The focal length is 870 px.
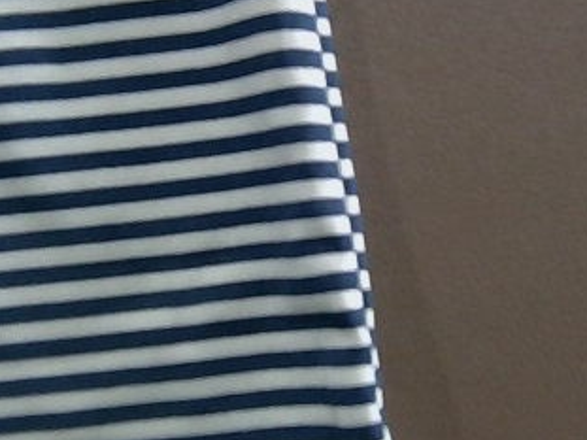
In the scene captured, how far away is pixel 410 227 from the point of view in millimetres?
157

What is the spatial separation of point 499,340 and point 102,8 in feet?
0.308

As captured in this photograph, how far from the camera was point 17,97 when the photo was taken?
0.527 ft

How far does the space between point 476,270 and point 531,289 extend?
1.0cm

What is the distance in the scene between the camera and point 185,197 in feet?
0.516

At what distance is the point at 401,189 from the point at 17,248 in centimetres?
7.0

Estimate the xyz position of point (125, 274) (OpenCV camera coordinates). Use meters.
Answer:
(-0.030, 0.010, 0.158)

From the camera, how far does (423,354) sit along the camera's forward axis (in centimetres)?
15.7

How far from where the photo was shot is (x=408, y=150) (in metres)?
0.158

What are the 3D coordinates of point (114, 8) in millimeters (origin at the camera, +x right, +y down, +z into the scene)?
(-33, -39, 160)

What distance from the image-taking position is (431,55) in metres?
0.157

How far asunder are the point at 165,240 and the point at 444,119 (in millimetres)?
55

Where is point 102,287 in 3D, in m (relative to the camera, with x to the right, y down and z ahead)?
(-0.034, 0.012, 0.158)

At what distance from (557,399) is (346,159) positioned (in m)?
0.058

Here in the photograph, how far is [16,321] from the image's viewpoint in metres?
0.159

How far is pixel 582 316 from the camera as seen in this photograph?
156mm

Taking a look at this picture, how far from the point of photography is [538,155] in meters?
0.157
